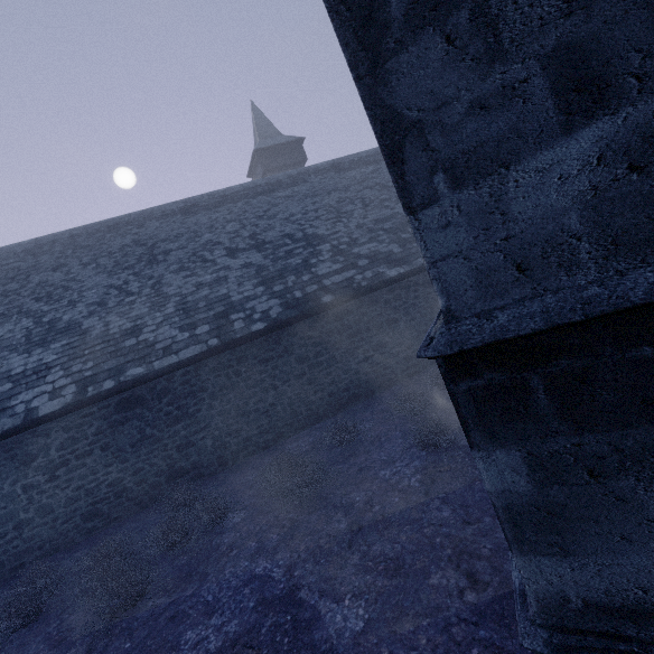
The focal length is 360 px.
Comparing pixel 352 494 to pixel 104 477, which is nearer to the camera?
pixel 352 494

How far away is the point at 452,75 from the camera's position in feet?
6.45

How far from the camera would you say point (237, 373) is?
353 inches

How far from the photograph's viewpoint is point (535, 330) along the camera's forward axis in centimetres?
197

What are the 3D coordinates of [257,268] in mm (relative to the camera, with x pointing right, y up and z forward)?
(-2168, 1821, 10922)

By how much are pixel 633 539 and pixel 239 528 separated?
5452 mm

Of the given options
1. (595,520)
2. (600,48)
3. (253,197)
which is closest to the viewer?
(600,48)

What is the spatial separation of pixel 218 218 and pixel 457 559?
43.1ft

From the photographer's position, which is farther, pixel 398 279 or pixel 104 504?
pixel 398 279

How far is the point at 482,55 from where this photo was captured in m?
1.89

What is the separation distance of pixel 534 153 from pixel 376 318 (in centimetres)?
835

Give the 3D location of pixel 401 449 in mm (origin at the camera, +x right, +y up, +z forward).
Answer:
(1329, -2198, 6553)

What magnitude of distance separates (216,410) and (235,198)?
9.91 m

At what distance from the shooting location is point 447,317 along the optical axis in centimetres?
228

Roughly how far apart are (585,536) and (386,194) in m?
13.8

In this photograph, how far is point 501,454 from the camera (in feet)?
7.46

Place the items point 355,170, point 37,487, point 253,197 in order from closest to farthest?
point 37,487 → point 253,197 → point 355,170

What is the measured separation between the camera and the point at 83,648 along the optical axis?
4.53 metres

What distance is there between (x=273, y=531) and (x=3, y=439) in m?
6.34

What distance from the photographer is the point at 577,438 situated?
81.7 inches

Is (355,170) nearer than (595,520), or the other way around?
(595,520)

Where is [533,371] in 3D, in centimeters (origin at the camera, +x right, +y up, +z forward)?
(116, -25, 207)

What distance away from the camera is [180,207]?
47.8 feet
